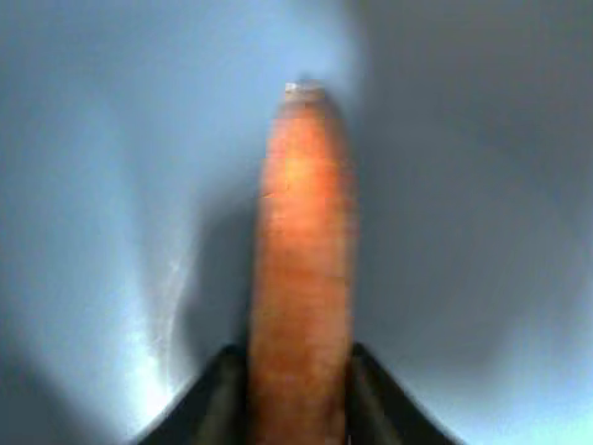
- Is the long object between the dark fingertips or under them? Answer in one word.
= between
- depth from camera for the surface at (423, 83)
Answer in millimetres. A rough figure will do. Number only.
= 97
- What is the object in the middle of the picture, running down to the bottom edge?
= an orange carrot-like stick
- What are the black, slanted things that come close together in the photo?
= gripper fingers
